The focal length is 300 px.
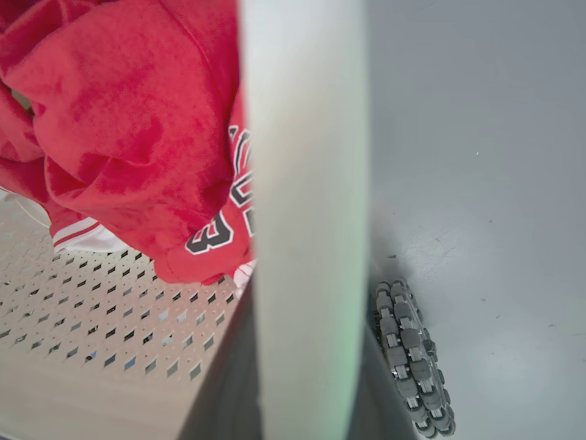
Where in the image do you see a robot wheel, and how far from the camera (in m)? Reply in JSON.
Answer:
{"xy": [409, 354], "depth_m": 0.303}

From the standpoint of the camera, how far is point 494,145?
382mm

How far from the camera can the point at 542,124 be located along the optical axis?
14.37 inches

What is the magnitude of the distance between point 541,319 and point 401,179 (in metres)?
0.297

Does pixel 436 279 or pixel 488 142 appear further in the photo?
pixel 436 279

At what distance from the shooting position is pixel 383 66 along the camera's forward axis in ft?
1.244

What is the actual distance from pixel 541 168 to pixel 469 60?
6.56 inches

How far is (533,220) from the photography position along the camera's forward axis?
1.301ft

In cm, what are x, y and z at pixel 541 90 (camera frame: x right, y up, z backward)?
(30.4, 15.8, -35.5)

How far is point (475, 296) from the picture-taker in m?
0.446

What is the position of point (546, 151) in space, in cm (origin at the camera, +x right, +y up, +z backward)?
(32.2, 8.7, -37.2)

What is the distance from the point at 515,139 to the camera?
1.230 ft

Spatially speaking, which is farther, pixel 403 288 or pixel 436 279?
pixel 436 279

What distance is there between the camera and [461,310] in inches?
18.05

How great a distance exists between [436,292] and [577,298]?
0.626ft

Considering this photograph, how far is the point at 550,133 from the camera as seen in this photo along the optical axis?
1.199 ft

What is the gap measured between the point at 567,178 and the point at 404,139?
21.4 centimetres

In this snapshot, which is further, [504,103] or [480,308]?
[480,308]
